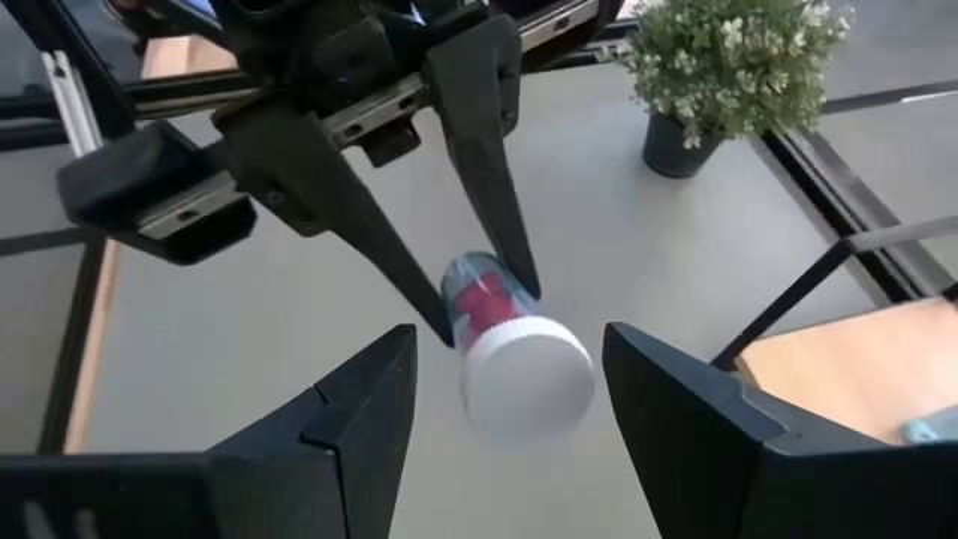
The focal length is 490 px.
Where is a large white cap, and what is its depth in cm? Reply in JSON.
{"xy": [527, 373], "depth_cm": 8.3}
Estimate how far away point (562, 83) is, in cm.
63.0
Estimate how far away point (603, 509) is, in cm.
35.6
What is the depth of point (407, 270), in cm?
12.9
